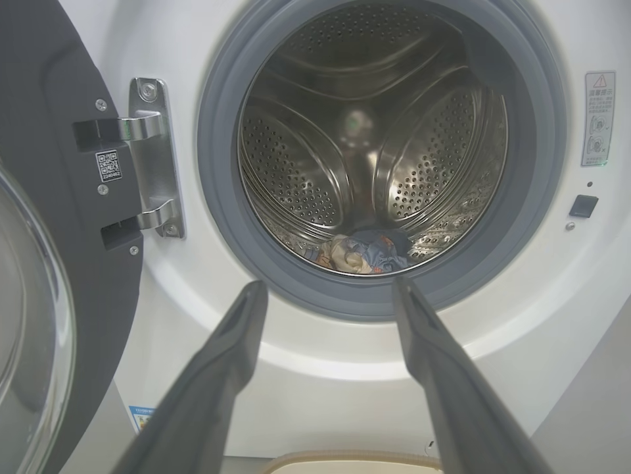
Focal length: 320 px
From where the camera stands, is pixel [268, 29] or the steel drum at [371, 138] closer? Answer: Pixel [268, 29] is the nearer one.
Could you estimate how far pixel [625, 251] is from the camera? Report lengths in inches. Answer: 11.7 in.
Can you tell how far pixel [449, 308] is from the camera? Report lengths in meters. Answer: Around 0.360 m.
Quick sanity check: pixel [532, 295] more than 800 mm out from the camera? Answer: no
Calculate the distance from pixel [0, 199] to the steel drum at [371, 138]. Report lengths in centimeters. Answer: 54.3 cm or so.
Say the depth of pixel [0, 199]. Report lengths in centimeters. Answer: I'd estimate 17.9 cm.
